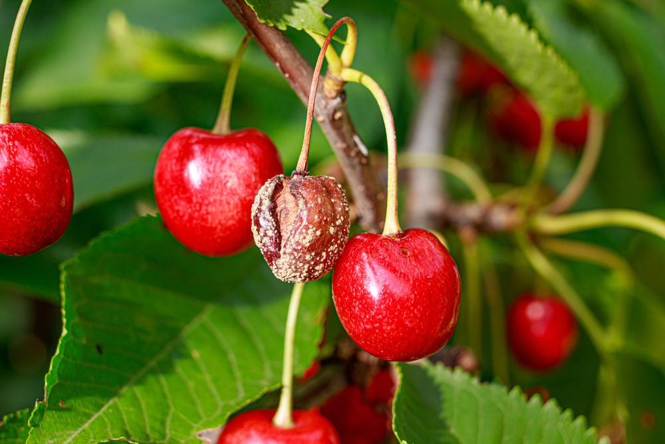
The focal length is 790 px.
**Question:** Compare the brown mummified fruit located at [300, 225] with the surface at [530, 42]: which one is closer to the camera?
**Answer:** The brown mummified fruit located at [300, 225].

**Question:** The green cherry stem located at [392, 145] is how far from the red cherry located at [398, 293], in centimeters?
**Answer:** 2.3 centimeters.

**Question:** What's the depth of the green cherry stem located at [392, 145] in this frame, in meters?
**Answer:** 0.125 meters.

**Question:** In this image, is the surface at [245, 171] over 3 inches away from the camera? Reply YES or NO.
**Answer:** YES.

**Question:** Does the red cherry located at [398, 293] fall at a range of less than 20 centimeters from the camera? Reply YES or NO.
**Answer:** YES.

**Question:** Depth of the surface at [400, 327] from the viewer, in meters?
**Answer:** 0.123 meters.

